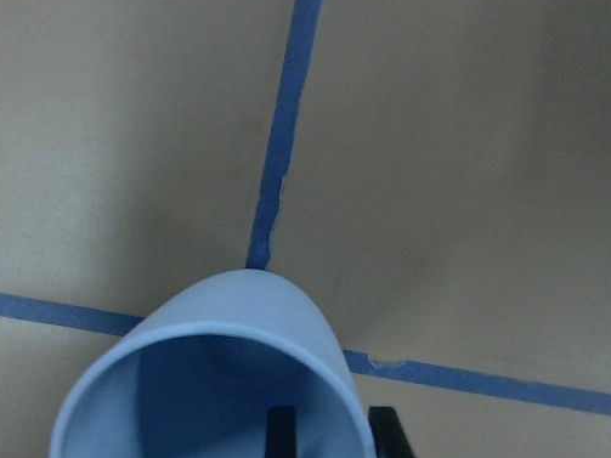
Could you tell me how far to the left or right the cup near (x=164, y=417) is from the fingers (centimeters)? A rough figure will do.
Left: 6 cm.

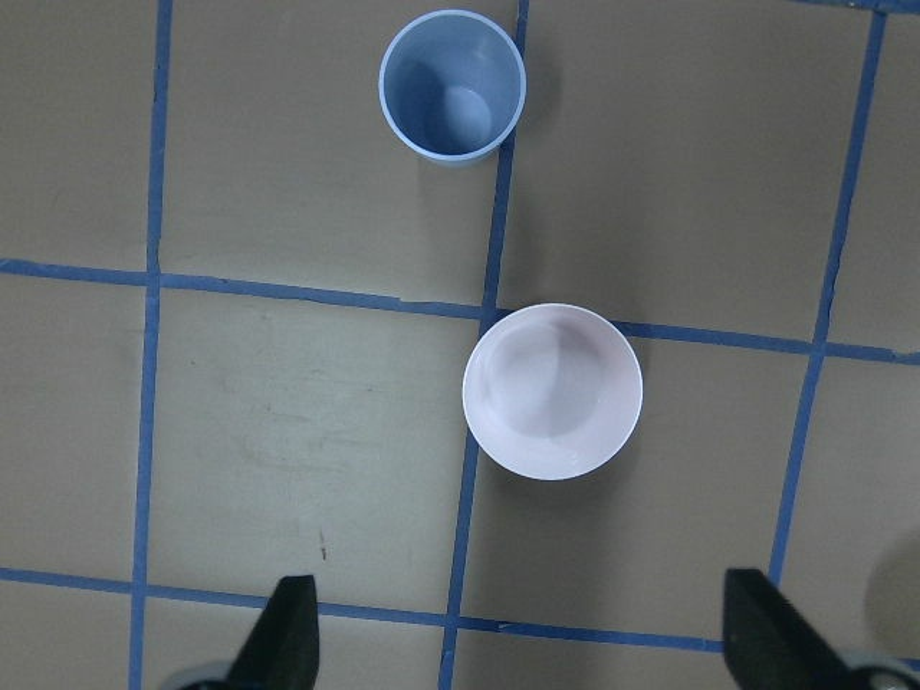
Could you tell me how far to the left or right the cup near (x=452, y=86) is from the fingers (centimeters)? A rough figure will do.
Left: 2 cm.

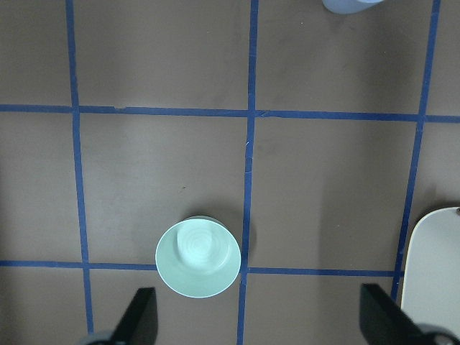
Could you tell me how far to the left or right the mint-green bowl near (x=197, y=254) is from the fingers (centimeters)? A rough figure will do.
Left: 7 cm.

